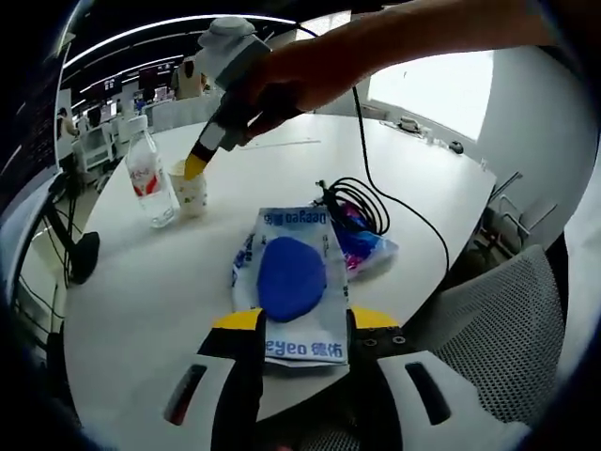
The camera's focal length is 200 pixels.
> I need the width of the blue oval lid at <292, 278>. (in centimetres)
Close to 7 centimetres.
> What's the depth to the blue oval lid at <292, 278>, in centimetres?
21 centimetres or so.
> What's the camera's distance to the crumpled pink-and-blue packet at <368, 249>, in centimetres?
Approximately 23 centimetres.
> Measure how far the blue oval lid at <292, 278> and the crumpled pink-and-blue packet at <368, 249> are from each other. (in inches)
Looks like 4 inches.
